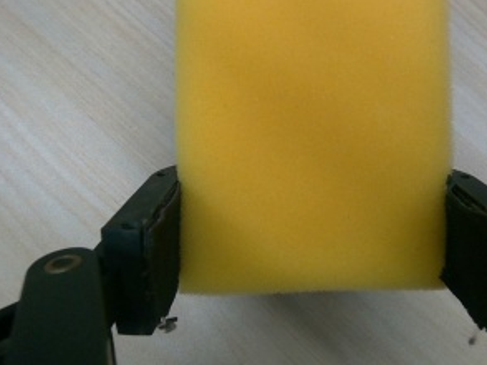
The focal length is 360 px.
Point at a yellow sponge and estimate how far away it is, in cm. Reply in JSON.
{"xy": [313, 63], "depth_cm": 8.8}
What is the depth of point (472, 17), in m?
0.151
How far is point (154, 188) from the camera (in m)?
0.085
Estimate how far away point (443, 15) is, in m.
0.090
